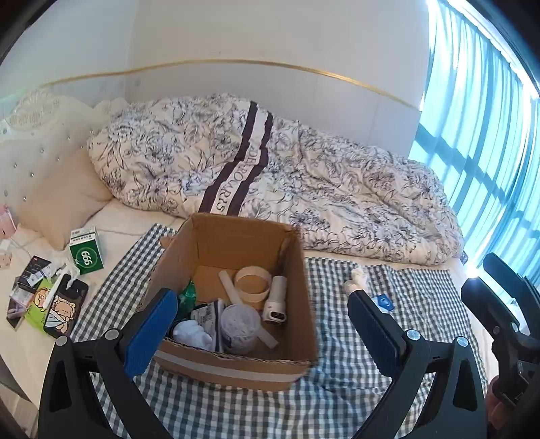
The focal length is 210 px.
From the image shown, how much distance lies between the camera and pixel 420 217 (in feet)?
1.960

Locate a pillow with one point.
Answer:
(64, 199)

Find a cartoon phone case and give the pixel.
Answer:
(64, 310)

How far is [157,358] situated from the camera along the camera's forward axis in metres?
0.223

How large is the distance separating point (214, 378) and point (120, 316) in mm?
239

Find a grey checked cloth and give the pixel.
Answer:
(236, 412)

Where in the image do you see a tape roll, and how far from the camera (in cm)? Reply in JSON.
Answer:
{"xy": [253, 283], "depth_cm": 43.4}

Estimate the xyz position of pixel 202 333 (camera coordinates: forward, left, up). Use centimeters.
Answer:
(27.3, 8.8, -15.0)

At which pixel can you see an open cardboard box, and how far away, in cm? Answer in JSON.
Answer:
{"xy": [296, 270], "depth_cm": 34.9}

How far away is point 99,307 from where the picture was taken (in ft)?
1.030

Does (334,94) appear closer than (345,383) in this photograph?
No

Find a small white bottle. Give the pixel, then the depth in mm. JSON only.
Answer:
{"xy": [355, 280], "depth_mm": 445}

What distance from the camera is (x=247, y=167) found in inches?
28.09

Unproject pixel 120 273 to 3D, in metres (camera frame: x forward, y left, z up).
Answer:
(0.400, 0.329, -0.098)

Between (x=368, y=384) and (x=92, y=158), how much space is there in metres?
1.031

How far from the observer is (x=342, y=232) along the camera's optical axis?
54.6 cm

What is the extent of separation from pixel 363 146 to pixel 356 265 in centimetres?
58.5

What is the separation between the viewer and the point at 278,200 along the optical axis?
2.040 ft

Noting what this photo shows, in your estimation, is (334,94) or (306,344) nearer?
(306,344)

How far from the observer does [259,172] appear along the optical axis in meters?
0.717

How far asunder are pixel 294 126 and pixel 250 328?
2.894ft

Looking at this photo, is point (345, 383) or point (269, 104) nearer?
point (345, 383)

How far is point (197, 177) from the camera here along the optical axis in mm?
620
